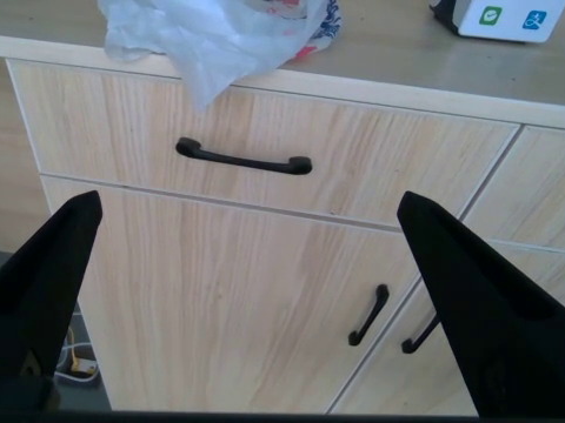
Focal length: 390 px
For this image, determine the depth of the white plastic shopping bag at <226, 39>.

Estimated at 27.2 cm.

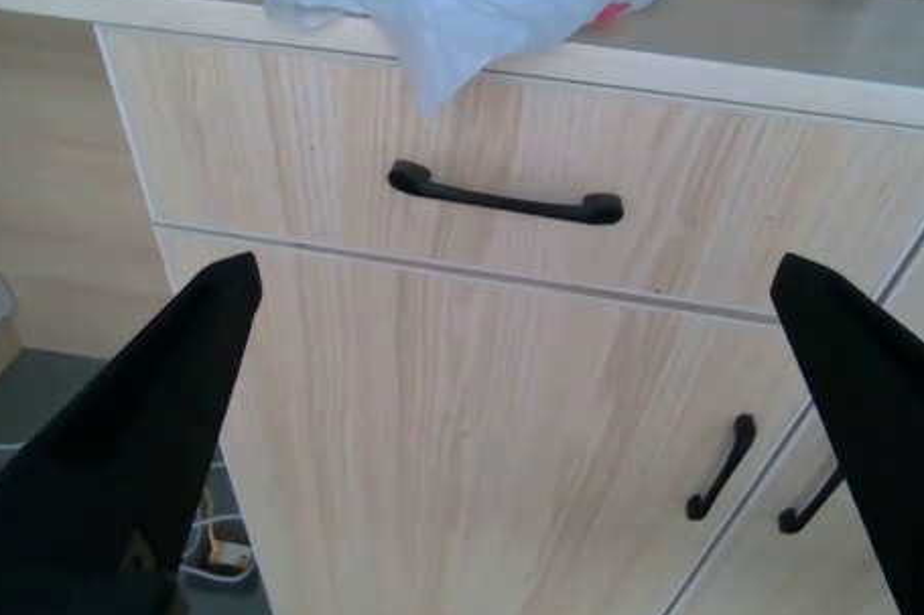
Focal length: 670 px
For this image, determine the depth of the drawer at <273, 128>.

Estimated at 36.3 cm.

